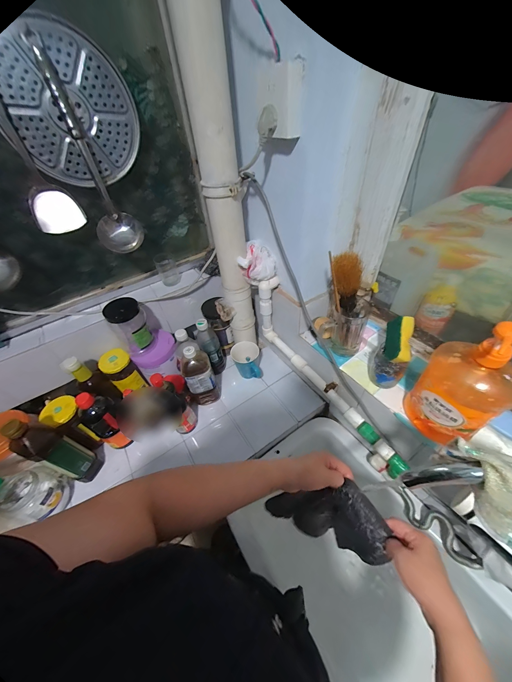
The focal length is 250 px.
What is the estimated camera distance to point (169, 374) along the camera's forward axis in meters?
0.750

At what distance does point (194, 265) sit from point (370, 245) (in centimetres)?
52.3

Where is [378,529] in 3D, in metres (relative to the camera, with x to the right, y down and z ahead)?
(0.178, 0.274, 0.361)

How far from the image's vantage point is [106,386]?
0.713 meters

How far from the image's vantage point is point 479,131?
1.018 meters

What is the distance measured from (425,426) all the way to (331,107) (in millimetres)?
584

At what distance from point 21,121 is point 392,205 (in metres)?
0.751

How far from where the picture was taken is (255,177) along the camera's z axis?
547 millimetres

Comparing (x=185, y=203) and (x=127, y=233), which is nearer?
(x=127, y=233)

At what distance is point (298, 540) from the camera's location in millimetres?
745

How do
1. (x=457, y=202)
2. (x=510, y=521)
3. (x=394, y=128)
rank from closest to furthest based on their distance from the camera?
(x=510, y=521) < (x=394, y=128) < (x=457, y=202)

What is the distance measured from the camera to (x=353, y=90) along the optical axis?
1.269ft

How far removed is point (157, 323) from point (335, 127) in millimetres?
642

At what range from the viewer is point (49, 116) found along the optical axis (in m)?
0.489

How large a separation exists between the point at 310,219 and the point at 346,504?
0.516 metres

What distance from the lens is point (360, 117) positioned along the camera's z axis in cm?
41.6

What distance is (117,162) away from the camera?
56.0cm

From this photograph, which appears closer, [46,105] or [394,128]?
[394,128]

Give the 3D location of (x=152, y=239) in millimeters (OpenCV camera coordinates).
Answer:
(-300, -294, 718)

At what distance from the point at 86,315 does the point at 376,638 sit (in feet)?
3.562

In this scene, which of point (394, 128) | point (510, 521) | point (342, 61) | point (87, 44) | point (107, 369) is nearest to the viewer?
point (510, 521)

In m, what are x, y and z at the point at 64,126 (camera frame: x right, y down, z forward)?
(-0.392, -0.440, 0.508)

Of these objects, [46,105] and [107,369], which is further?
[107,369]
